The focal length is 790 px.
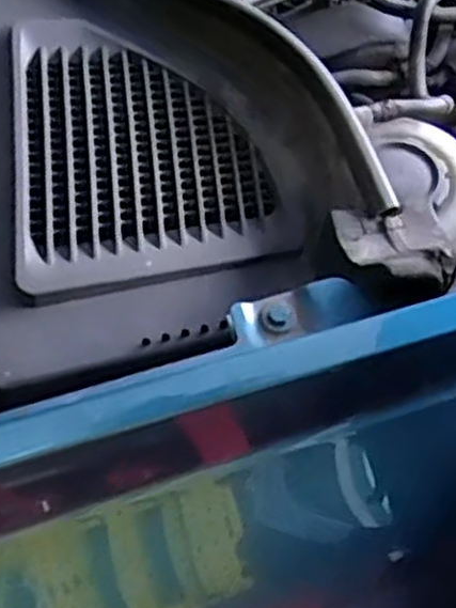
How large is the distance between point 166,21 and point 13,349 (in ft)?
0.788

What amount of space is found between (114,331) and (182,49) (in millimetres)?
202

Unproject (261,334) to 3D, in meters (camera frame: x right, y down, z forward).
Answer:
(0.017, 0.016, 0.401)

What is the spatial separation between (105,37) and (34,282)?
180mm

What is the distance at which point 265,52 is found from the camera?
0.513 metres

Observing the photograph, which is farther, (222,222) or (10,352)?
(222,222)

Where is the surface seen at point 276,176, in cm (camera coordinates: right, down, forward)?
(3.1, -7.9, 50.0)

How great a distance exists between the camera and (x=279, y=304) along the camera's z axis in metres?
0.413

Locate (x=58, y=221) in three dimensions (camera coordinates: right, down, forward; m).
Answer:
(-0.094, -0.046, 0.461)

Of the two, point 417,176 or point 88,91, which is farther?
point 417,176

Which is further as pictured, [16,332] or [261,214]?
[261,214]

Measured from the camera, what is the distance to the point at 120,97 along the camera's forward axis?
508 millimetres

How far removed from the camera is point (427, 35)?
2.508ft

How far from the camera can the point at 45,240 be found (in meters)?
0.455

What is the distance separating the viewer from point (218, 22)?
1.706 ft

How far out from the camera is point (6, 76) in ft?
1.638

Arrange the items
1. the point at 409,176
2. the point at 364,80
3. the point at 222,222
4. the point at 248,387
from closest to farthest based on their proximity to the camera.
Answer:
the point at 248,387, the point at 222,222, the point at 409,176, the point at 364,80

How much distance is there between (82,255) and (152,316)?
5.1 centimetres

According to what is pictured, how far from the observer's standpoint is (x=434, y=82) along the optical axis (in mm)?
807

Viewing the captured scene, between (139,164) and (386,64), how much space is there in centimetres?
38.0

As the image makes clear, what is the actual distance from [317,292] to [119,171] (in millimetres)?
149

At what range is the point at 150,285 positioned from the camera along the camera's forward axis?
0.456 metres

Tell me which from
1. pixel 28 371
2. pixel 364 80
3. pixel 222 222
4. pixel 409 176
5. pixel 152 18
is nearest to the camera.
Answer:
pixel 28 371
